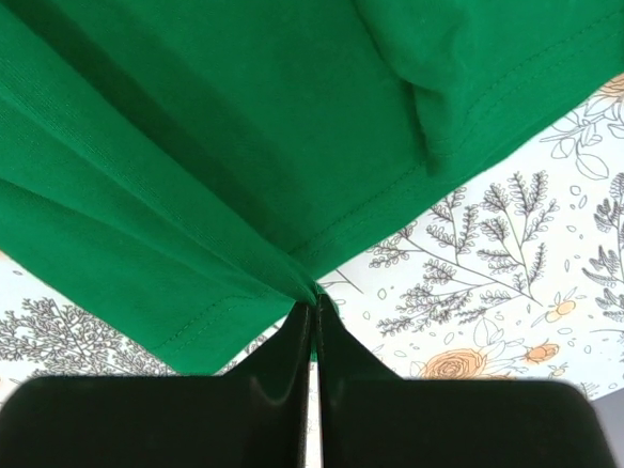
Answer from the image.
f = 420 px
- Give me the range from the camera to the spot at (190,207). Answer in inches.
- about 5.3 in
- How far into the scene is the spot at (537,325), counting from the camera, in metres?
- about 0.228 m
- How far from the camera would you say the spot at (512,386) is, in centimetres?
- about 3.3 cm
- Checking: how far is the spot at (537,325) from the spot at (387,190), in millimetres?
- about 136 mm
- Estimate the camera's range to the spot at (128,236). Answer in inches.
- about 6.0 in
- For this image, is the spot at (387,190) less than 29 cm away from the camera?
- yes
